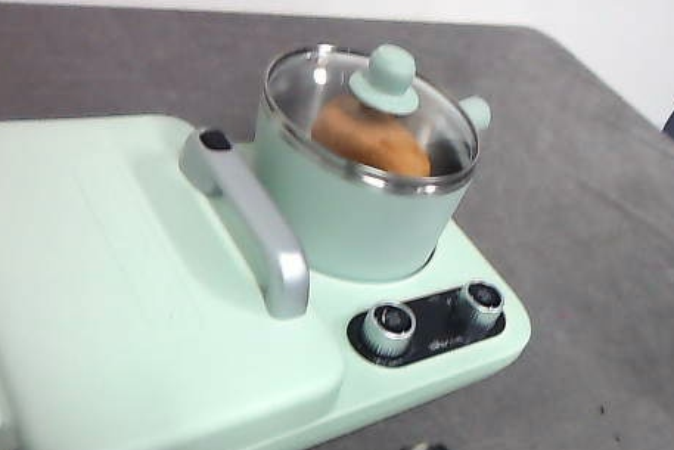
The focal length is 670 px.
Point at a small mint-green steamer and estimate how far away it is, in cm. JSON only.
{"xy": [370, 225], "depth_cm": 43.7}
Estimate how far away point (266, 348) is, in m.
0.368
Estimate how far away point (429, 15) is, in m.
1.003
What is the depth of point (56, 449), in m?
0.295
